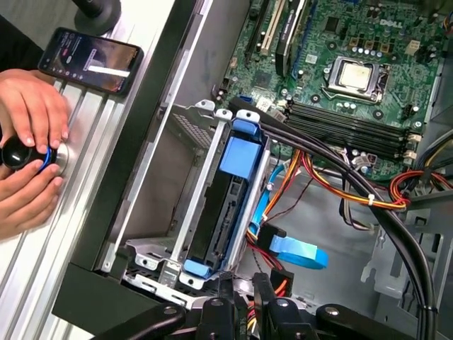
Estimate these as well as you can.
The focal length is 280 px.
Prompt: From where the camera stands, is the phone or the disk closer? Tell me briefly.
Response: It's the disk.

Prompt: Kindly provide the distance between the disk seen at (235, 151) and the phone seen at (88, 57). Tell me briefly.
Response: I'd say 345 millimeters.

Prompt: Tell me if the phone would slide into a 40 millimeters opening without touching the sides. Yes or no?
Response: no

